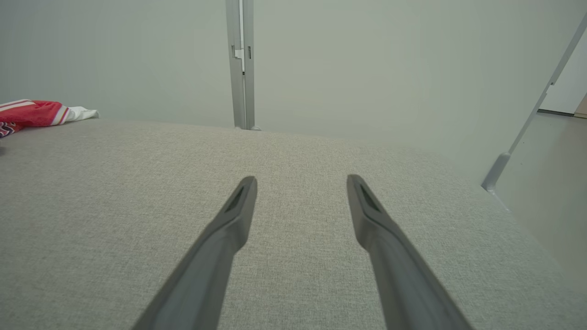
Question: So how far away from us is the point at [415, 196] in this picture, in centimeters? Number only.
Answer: 32.5

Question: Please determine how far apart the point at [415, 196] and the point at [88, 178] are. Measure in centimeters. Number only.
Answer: 44.9

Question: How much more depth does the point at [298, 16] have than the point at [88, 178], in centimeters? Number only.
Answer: 34.8

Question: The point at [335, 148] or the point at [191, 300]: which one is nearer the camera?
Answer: point at [191, 300]

